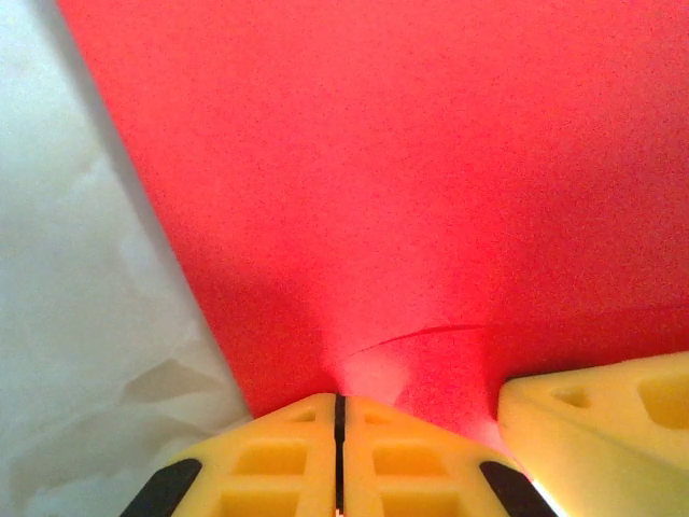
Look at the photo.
[INFO] range to pixel (x=617, y=315): 3.4 inches
[INFO] range to pixel (x=396, y=434): 2.8 inches
[INFO] range to pixel (x=76, y=462): 2.7 inches
[INFO] range to pixel (x=550, y=170): 3.0 inches
[INFO] range to pixel (x=411, y=402): 3.6 inches
[INFO] range to pixel (x=317, y=68): 2.4 inches
[INFO] pixel (x=265, y=315) range from camera: 2.9 inches
[INFO] true distance pixel (x=265, y=315) to pixel (x=550, y=170): 2.3 inches
